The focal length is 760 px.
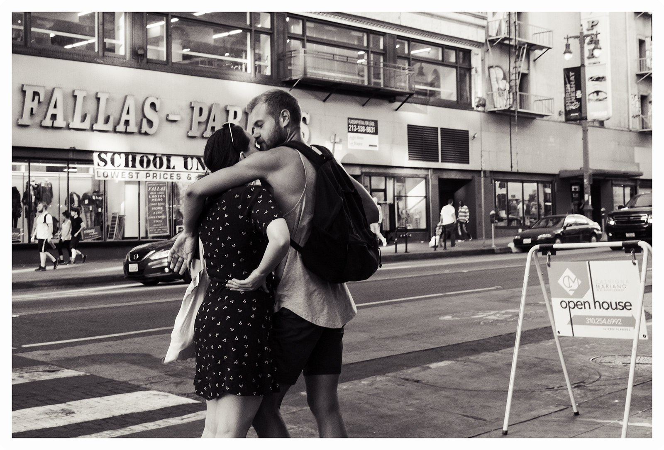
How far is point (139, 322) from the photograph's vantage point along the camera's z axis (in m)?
10.2

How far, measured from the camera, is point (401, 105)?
33.0 m

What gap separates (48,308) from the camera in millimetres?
12180

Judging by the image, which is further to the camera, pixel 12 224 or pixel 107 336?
pixel 12 224

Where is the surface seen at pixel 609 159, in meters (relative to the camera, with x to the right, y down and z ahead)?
(15.93, -3.76, 43.75)

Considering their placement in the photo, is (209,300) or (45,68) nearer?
(209,300)

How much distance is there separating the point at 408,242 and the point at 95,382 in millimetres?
27690

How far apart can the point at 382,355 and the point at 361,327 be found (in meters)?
1.74

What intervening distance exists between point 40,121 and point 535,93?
25.8 meters

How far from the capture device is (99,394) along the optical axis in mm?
6191

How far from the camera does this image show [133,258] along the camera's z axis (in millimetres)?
16562

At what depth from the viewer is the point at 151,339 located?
875cm

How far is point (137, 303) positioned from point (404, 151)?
22.1 meters

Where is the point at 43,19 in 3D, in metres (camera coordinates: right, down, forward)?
(-8.65, -6.16, 22.86)

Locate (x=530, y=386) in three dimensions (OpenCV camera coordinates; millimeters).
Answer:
(1621, 1324, 6234)

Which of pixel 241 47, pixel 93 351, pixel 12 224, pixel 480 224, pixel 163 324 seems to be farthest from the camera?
pixel 480 224

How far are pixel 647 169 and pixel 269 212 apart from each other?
1860 inches

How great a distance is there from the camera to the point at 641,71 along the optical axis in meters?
43.9

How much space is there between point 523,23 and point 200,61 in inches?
751

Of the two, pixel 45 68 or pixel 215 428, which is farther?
pixel 45 68

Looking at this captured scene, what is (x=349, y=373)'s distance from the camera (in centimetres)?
691

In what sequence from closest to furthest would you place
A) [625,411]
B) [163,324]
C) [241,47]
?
[625,411] < [163,324] < [241,47]

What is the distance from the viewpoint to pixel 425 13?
34.4 m
